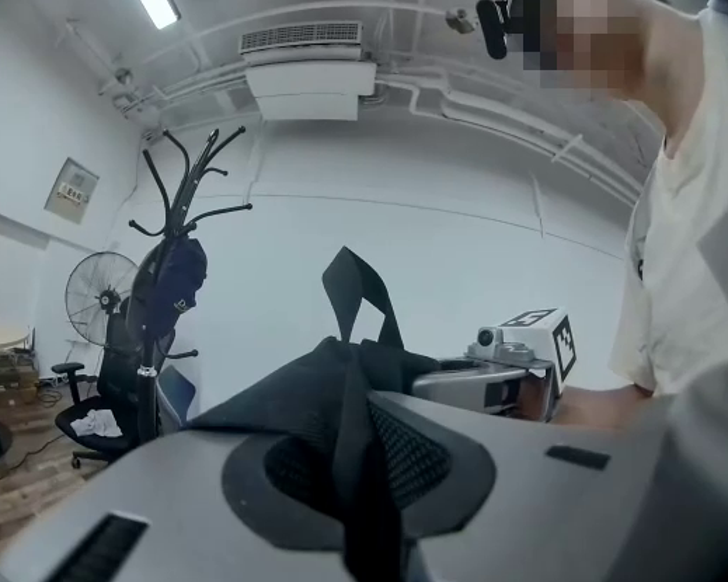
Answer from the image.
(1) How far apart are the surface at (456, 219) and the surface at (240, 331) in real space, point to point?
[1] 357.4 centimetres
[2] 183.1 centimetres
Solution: 2
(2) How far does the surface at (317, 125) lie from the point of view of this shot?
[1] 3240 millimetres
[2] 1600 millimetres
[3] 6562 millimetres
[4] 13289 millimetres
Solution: 2
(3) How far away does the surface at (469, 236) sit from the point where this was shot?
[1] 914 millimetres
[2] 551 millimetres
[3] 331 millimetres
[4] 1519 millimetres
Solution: 4
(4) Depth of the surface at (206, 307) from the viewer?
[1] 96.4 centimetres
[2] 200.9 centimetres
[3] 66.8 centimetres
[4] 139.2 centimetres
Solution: 4
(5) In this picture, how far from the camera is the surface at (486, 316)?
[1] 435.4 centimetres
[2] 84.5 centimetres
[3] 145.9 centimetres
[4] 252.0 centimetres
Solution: 3
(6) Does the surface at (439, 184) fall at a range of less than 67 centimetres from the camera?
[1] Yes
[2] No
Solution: 2
